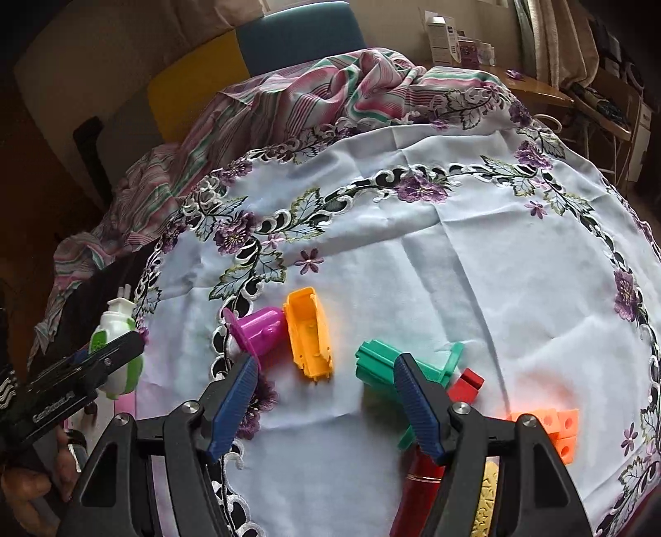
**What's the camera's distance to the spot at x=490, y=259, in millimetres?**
It's about 189 millimetres away.

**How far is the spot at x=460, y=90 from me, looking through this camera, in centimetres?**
Maybe 25.9 centimetres.

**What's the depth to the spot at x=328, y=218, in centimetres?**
It's about 26.7 centimetres away.

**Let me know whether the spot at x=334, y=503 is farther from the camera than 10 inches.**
no

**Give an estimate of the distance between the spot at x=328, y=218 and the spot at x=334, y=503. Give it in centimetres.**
About 26.2 centimetres apart.

